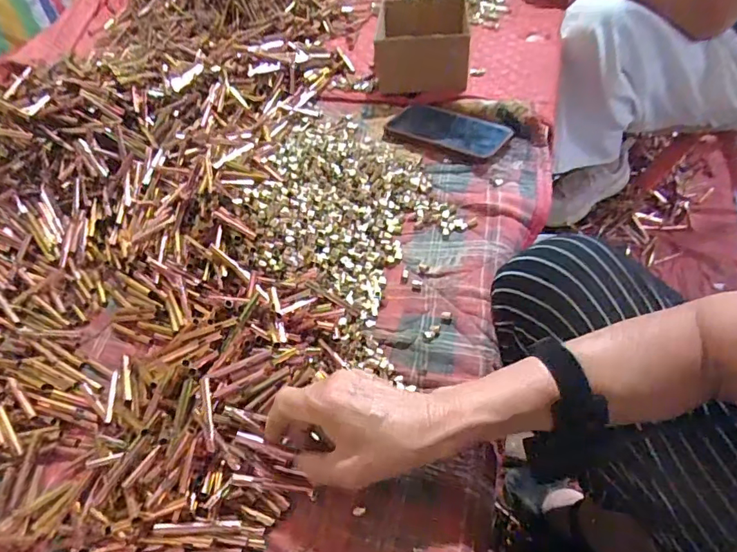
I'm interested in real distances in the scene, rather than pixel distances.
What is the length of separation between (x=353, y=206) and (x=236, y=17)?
1.611 ft

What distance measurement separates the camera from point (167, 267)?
50.7 cm

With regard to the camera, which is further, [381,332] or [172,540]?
[381,332]

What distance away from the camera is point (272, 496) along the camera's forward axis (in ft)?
1.193

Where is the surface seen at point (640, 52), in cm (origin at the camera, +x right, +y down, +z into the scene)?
(43.9, -36.0, 79.2)

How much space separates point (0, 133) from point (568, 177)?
95.3 centimetres

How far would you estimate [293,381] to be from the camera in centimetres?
40.0

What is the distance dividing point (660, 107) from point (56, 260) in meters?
0.987

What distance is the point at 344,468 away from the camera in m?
0.319

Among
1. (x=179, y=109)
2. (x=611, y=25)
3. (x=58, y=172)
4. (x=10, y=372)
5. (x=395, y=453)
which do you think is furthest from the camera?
(x=611, y=25)

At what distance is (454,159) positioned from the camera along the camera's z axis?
0.591 metres

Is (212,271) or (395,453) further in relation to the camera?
(212,271)

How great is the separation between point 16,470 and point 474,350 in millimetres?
405

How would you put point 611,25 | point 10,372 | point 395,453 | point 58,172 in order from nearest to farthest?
1. point 395,453
2. point 10,372
3. point 58,172
4. point 611,25

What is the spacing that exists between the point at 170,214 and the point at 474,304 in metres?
0.349

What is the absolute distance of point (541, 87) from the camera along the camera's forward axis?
0.700 meters

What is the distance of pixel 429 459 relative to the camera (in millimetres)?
317

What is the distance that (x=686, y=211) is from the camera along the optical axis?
114.3 cm

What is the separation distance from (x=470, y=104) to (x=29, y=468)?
24.60 inches

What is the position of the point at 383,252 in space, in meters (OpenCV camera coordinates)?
(0.016, -0.024, 0.513)

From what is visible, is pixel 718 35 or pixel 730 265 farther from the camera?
pixel 730 265

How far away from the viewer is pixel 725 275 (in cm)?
102.1

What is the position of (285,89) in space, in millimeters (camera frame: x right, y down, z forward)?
(-121, -270, 715)
